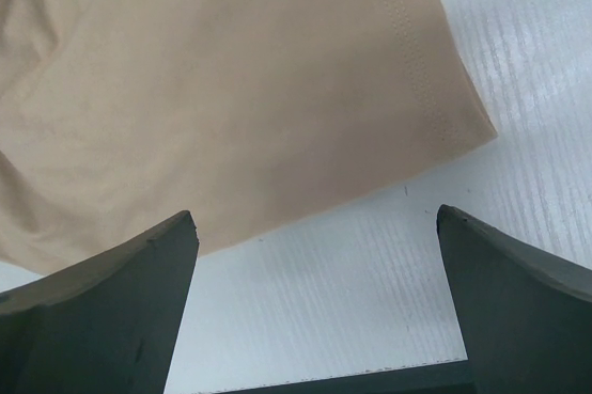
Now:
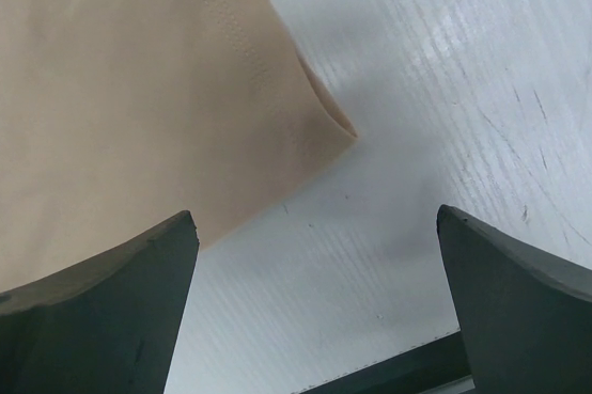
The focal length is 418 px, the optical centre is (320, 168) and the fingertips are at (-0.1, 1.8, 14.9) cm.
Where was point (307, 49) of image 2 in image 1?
[463, 44]
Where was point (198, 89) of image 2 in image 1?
[352, 63]
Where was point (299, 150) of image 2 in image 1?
[437, 136]
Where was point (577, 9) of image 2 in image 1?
out of view
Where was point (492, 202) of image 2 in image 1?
out of view
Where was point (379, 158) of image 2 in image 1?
[512, 158]
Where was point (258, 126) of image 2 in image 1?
[401, 107]
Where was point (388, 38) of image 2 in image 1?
[546, 46]
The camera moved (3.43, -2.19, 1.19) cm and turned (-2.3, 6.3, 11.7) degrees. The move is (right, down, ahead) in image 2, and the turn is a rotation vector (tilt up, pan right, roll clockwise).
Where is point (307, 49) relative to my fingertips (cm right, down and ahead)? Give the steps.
In image 1: (463, 44)
Lens distortion: small
Without the rotation = (463, 44) rotated by (2.3, -6.3, -11.7) degrees = (386, 8)
Disparity in x = 386 - 307 = 79 px
Pixels from centre = 386 - 320 = 66 px
Depth = (focal length * move right - pixels from centre * move ahead) / disparity = (418 * 3.43 - 66 * 1.19) / 79 = (1433.74 - 78.54) / 79 = 1355.2 / 79 = 17.2 cm
Right of the camera = (x - centre x) * depth / focal length = (307 - 320) * 17.2 / 418 = -0.5 cm
Down from the camera = (y - centre y) * depth / focal length = (49 - 168) * 17.2 / 418 = -4.9 cm
From the fingertips = (right, down, depth) - fingertips = (-0.5, -4.9, 17.2) - (-0.1, 1.8, 14.9) = (-0.4, -6.7, 2.3) cm
Between the fingers? no
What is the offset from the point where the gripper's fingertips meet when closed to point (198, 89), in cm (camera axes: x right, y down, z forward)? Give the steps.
In image 1: (352, 63)
Lens distortion: small
Without the rotation = (352, 63) rotated by (2.3, -6.3, -11.7) degrees = (282, 45)
Disparity in x = 282 - 198 = 84 px
Pixels from centre = 282 - 320 = -38 px
Depth = (focal length * move right - pixels from centre * move ahead) / disparity = (418 * 3.43 - (-38) * 1.19) / 84 = (1433.74 - (-45.22)) / 84 = 1478.96 / 84 = 17.6 cm
Right of the camera = (x - centre x) * depth / focal length = (198 - 320) * 17.6 / 418 = -5.1 cm
Down from the camera = (y - centre y) * depth / focal length = (89 - 168) * 17.6 / 418 = -3.3 cm
From the fingertips = (right, down, depth) - fingertips = (-5.1, -3.3, 17.6) - (-0.1, 1.8, 14.9) = (-5.0, -5.1, 2.7) cm
Between the fingers? no
